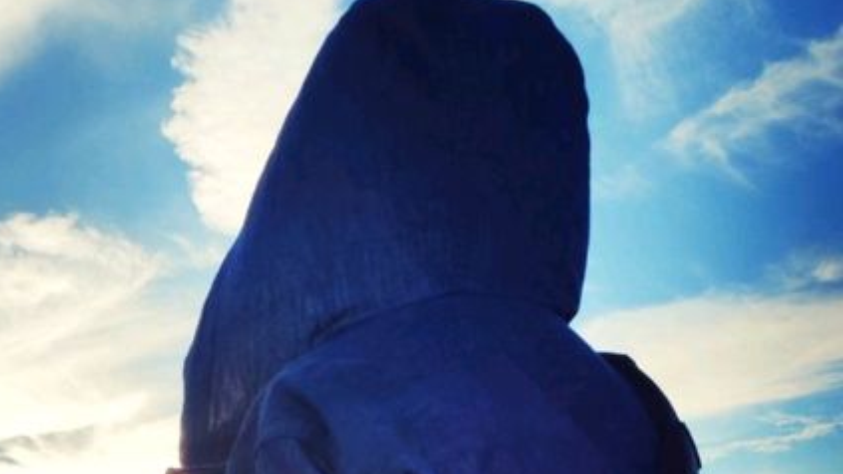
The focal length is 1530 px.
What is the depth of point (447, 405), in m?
1.116
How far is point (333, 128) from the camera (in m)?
1.249
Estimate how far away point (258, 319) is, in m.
1.222
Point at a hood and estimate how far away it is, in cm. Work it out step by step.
Position in the image: (401, 190)
Opposite edges: (182, 457), (553, 26)
Apparent size = sqrt((553 - 182)**2 + (457 - 26)**2) = 569 px
True size ~ 46.7 cm
Distance from the camera = focal length * true size / apparent size = 1530 * 46.7 / 569 = 125.6 cm
